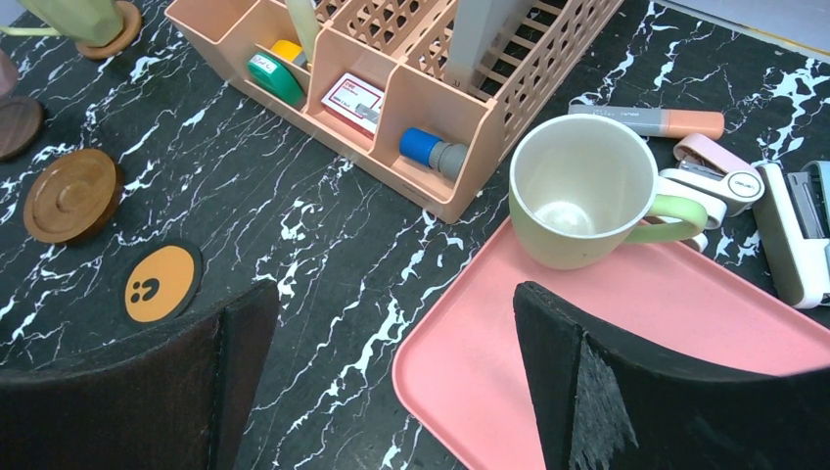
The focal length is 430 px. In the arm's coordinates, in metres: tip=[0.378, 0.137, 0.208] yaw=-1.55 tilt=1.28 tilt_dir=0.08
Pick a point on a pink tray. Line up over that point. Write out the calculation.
Pink tray: at (707, 315)
Going straight down, the gripper lands at: (452, 358)
Gap right in the image ≈ 0.182 m
Gap up in the image ≈ 0.021 m
Image right, in the arm's axes = (cos(yaw), sin(yaw)) = (cos(-1.55), sin(-1.55)) = (0.021, -1.000)
Image up, in the arm's axes = (-sin(yaw), cos(yaw)) = (1.000, 0.021)
Move = gap right × image right + gap up × image up = 0.182 × (0.021, -1.000) + 0.021 × (1.000, 0.021) = (0.025, -0.182) m
New position = tip + move = (0.378, 0.137) + (0.025, -0.182) = (0.403, -0.045) m
Distance to move = √(0.025² + (-0.182)²) = 0.184 m
Lined up to begin with (within 0.02 m)? 0.184 ≥ 0.02, so no
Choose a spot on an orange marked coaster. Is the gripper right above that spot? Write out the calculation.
Orange marked coaster: at (165, 273)
Going straight down, the gripper lands at: (452, 358)
Gap right in the image ≈ -0.265 m
Gap up in the image ≈ 0.087 m
Image right, in the arm's axes = (cos(yaw), sin(yaw)) = (cos(-1.55), sin(-1.55)) = (0.021, -1.000)
Image up, in the arm's axes = (-sin(yaw), cos(yaw)) = (1.000, 0.021)
Move = gap right × image right + gap up × image up = -0.265 × (0.021, -1.000) + 0.087 × (1.000, 0.021) = (0.081, 0.267) m
New position = tip + move = (0.378, 0.137) + (0.081, 0.267) = (0.459, 0.404) m
Distance to move = √(0.081² + 0.267²) = 0.279 m
Lined up (within 0.02 m)? 0.279 ≥ 0.02, so no
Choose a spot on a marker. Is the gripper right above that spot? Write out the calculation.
Marker: at (652, 121)
Going straight down, the gripper lands at: (452, 358)
Gap right in the image ≈ 0.174 m
Gap up in the image ≈ 0.175 m
Image right, in the arm's axes = (cos(yaw), sin(yaw)) = (cos(-1.55), sin(-1.55)) = (0.021, -1.000)
Image up, in the arm's axes = (-sin(yaw), cos(yaw)) = (1.000, 0.021)
Move = gap right × image right + gap up × image up = 0.174 × (0.021, -1.000) + 0.175 × (1.000, 0.021) = (0.179, -0.170) m
New position = tip + move = (0.378, 0.137) + (0.179, -0.170) = (0.557, -0.033) m
Distance to move = √(0.179² + (-0.170)²) = 0.247 m
Lined up (within 0.02 m)? 0.247 ≥ 0.02, so no
